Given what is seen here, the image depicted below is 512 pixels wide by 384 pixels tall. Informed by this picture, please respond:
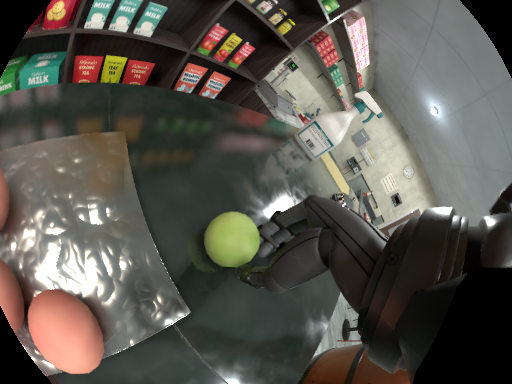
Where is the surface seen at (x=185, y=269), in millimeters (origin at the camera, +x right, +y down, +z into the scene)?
(-56, 61, 115)

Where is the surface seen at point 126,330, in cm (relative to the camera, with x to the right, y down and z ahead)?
(-8.2, 8.8, 5.8)

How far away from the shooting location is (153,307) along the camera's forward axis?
0.080 meters

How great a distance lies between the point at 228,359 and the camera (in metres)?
0.090

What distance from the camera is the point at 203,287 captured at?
0.117 meters

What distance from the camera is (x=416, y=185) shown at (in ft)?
8.511

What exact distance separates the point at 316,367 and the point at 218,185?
548 millimetres

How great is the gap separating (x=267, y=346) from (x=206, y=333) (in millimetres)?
70

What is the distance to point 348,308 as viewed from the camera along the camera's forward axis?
2.239 m

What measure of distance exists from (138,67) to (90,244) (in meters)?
1.032

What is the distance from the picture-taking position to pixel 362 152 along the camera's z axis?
323.7 cm

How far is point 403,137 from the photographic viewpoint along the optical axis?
102.79 inches

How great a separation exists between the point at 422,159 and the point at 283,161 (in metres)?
4.132

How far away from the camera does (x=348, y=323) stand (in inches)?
79.69

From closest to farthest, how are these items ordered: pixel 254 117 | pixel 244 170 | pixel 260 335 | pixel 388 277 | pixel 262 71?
pixel 388 277 < pixel 260 335 < pixel 244 170 < pixel 254 117 < pixel 262 71

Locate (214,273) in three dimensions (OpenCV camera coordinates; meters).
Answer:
(-0.036, 0.070, 0.131)

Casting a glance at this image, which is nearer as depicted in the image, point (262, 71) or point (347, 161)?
point (262, 71)

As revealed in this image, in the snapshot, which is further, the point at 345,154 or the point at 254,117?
the point at 345,154

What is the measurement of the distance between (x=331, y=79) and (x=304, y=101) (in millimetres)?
796

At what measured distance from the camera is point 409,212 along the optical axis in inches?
109.03

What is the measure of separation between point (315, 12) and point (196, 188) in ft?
5.052

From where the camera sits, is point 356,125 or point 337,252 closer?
point 337,252

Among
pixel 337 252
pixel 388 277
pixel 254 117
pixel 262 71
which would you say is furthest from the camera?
pixel 262 71
